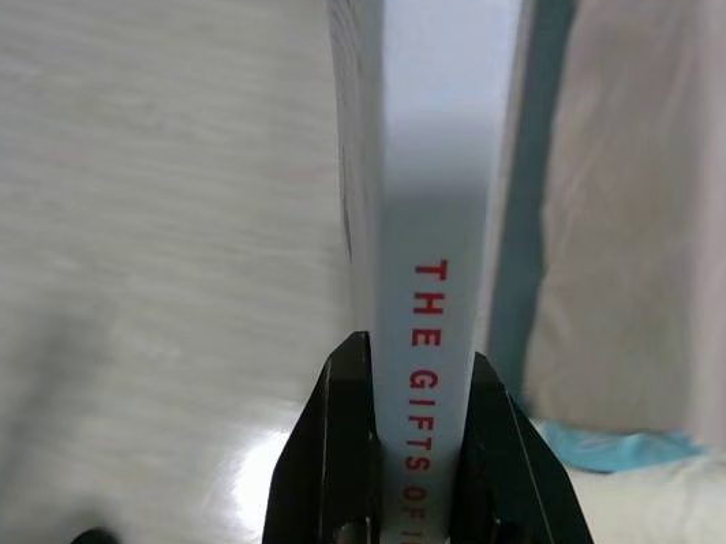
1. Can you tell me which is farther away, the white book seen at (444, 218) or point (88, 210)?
Point (88, 210)
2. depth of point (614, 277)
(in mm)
About 440 millimetres
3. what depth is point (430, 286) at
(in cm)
About 6.1 centimetres
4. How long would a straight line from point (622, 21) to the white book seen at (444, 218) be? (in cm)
About 55.7 centimetres
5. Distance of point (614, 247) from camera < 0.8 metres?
Yes
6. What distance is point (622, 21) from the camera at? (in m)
About 0.514 metres
